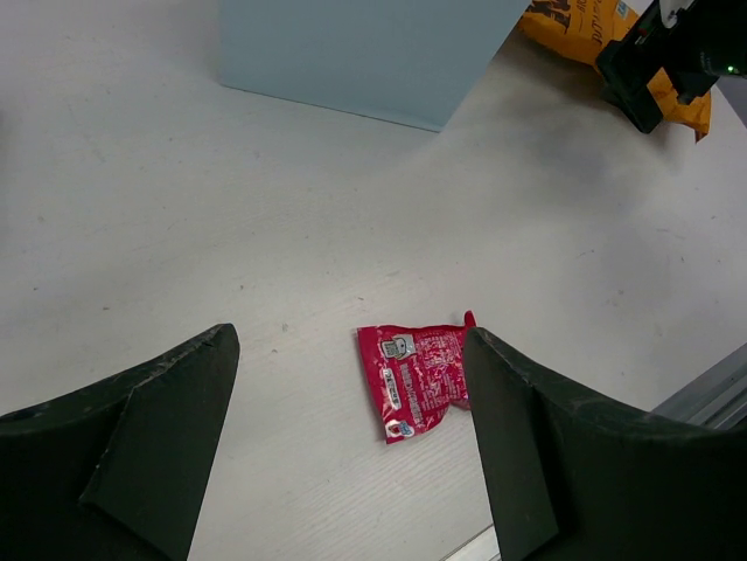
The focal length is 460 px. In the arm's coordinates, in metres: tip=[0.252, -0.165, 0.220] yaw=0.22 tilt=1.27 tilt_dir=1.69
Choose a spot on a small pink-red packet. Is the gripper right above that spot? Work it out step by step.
Small pink-red packet: at (413, 367)
Spot straight below the gripper: (277, 404)
Gap right in the picture ≈ 0.101 m
Gap up in the picture ≈ 0.030 m
Picture right, in the arm's axes = (cos(yaw), sin(yaw)) = (cos(0.22), sin(0.22)) = (0.976, 0.218)
Picture up, in the arm's axes = (-sin(yaw), cos(yaw)) = (-0.218, 0.976)
Move = gap right * picture right + gap up * picture up = 0.101 * (0.976, 0.218) + 0.030 * (-0.218, 0.976) = (0.092, 0.051) m
Target = tip + move = (0.252, -0.165) + (0.092, 0.051) = (0.344, -0.114) m
Length of the move = sqrt(0.092^2 + 0.051^2) = 0.105 m
Lined up (within 0.02 m)? 0.105 >= 0.02, so no
